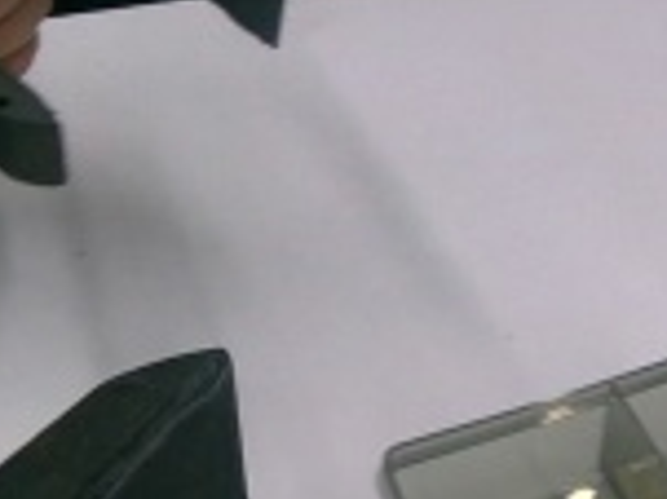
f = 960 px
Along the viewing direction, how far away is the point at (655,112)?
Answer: 0.411m
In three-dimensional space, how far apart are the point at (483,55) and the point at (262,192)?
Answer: 0.137m
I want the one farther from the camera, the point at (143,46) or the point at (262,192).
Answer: the point at (143,46)
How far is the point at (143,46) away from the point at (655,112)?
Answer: 0.238m
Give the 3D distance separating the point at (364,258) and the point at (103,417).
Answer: 0.276m
